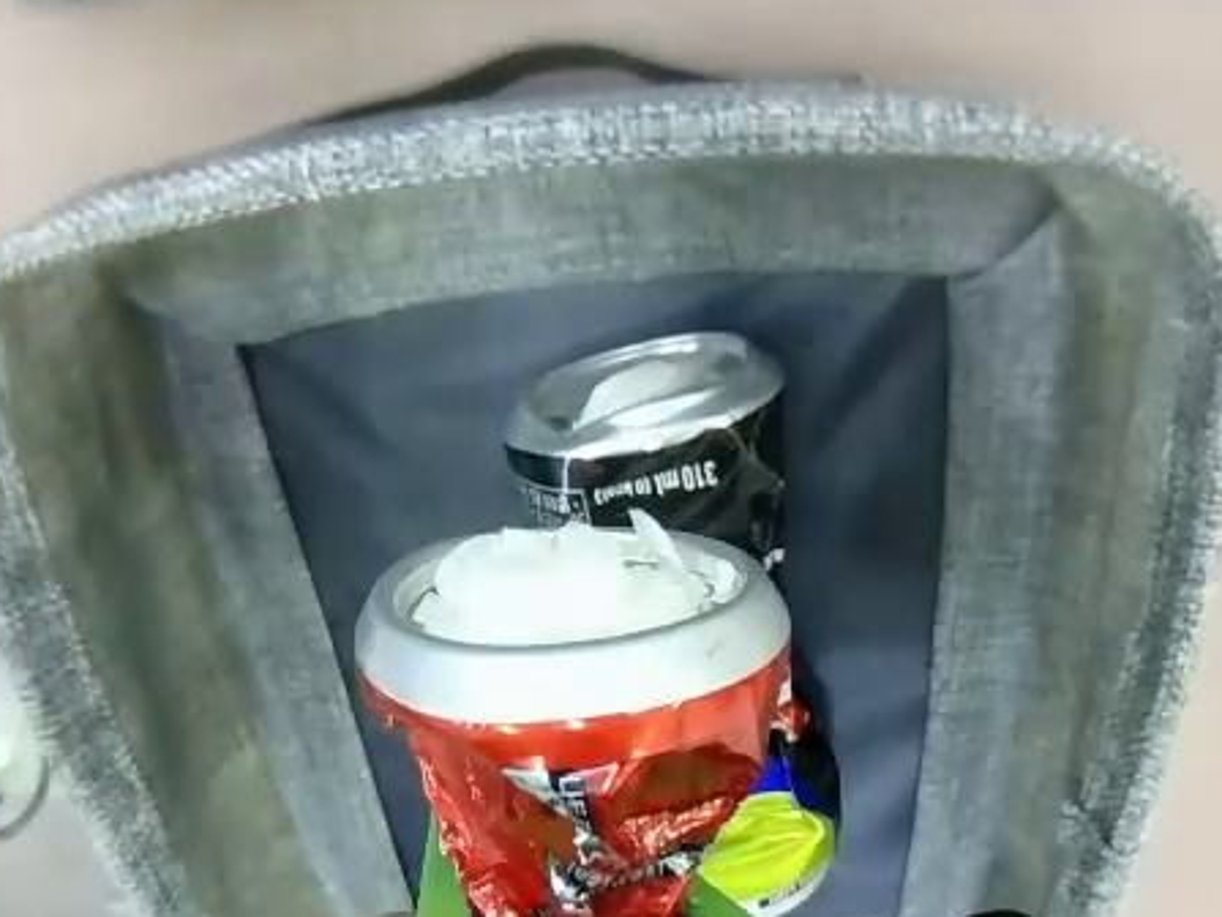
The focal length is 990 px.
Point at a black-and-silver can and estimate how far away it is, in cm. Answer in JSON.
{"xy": [666, 429], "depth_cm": 17.3}
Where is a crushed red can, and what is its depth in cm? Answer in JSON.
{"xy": [587, 765], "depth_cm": 10.4}
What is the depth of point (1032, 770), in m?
0.232
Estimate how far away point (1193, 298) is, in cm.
12.1
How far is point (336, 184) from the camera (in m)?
0.125
